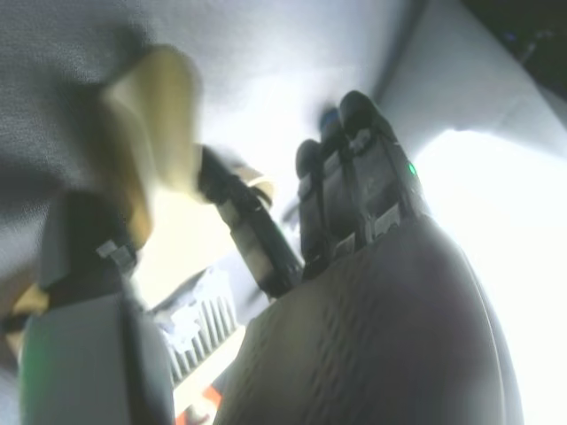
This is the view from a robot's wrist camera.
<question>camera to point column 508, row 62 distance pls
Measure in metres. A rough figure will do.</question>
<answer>about 0.30 metres</answer>
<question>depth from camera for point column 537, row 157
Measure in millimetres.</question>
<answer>about 308 millimetres</answer>
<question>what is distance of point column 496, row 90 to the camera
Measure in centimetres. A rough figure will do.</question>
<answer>about 31 centimetres</answer>
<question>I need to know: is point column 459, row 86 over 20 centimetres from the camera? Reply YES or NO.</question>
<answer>YES</answer>
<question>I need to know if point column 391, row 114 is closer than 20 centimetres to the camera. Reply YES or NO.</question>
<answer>NO</answer>
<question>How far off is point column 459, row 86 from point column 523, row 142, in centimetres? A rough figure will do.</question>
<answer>about 9 centimetres</answer>
